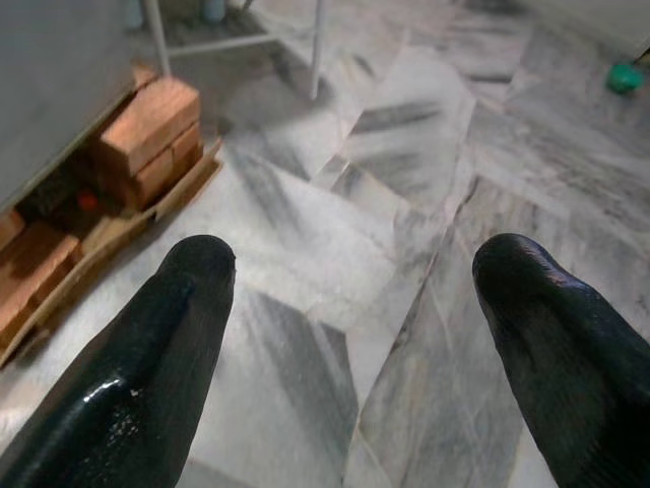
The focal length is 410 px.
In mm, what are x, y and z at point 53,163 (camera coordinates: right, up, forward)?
(-410, 119, 628)

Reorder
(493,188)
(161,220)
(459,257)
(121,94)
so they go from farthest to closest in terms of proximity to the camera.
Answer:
(493,188) > (459,257) > (161,220) > (121,94)

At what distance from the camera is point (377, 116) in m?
1.22

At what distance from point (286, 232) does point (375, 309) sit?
0.26 m

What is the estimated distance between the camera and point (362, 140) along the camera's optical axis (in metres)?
1.15

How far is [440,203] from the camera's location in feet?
3.61

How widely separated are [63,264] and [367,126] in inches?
32.56

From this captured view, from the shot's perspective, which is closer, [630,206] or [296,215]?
[296,215]

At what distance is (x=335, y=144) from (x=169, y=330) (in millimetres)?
1088

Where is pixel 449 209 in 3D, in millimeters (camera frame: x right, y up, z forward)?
(329, 83, 1097)

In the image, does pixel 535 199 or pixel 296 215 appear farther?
pixel 535 199

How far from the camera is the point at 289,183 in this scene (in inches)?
39.85

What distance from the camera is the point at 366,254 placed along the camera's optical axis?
95.9cm

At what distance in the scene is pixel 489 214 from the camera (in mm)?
1126

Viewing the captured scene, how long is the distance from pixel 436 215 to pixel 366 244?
22.9 cm

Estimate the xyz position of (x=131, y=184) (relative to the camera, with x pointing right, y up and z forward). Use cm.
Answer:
(-36.6, 10.8, 79.0)

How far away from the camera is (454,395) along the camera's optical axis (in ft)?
2.77

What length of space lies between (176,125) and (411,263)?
0.59 metres

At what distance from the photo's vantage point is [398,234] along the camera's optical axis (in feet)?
3.32

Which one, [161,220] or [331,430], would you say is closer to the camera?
[331,430]

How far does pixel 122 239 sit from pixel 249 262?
24.9 cm

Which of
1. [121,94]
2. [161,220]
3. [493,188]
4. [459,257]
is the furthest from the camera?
[493,188]

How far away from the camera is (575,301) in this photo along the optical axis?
0.07 m
